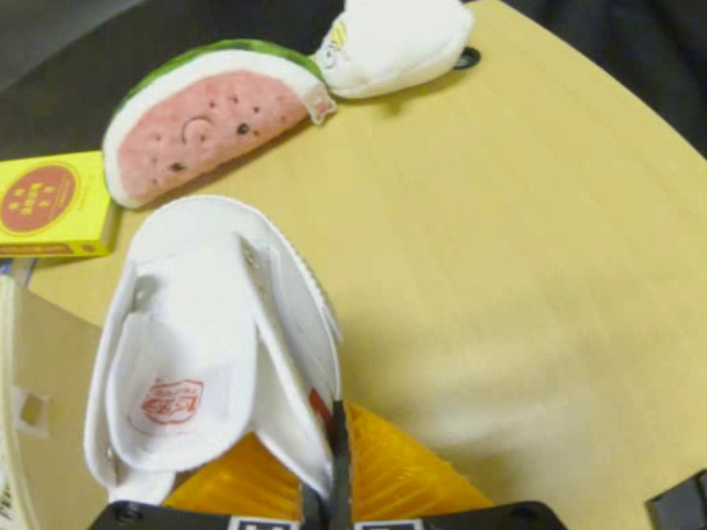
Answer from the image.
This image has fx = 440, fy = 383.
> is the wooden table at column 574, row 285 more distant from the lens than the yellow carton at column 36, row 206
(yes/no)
No
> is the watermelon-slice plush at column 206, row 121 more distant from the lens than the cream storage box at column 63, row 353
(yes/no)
Yes
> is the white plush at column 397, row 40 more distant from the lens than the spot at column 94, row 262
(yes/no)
No
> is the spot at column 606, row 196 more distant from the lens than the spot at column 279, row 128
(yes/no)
No
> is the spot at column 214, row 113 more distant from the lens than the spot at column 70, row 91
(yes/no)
No
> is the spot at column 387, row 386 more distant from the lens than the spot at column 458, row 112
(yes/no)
No
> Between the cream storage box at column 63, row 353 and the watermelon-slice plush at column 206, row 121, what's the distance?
311 millimetres
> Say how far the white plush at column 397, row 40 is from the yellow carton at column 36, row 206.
514 millimetres
